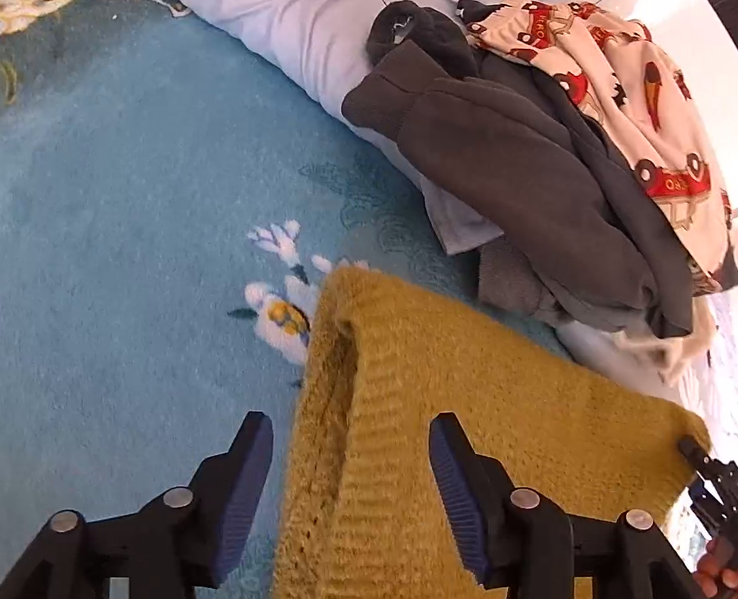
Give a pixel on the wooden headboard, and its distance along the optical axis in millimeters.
I'd need a view that shows the wooden headboard, and this one doesn't.
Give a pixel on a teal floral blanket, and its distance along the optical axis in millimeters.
(46, 280), 158 millimetres
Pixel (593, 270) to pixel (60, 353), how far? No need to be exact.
About 329 millimetres.
